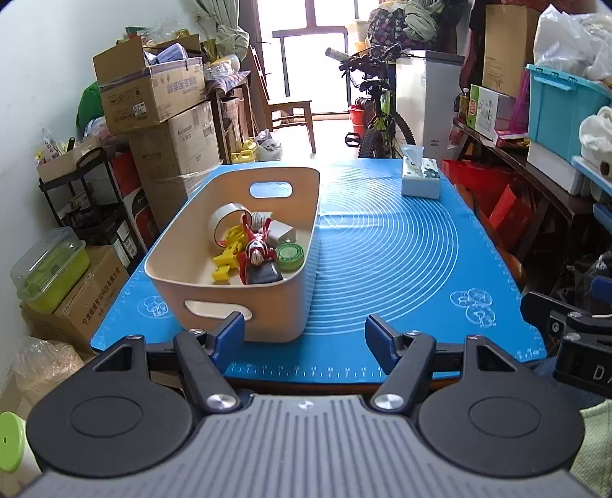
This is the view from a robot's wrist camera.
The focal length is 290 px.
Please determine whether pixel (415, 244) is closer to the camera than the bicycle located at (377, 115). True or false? true
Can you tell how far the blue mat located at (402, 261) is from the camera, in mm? around 451 mm
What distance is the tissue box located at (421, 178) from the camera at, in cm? around 58.3 cm
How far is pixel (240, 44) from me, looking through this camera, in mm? around 1568 mm
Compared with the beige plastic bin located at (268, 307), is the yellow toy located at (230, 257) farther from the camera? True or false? true
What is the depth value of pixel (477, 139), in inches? around 40.0 in
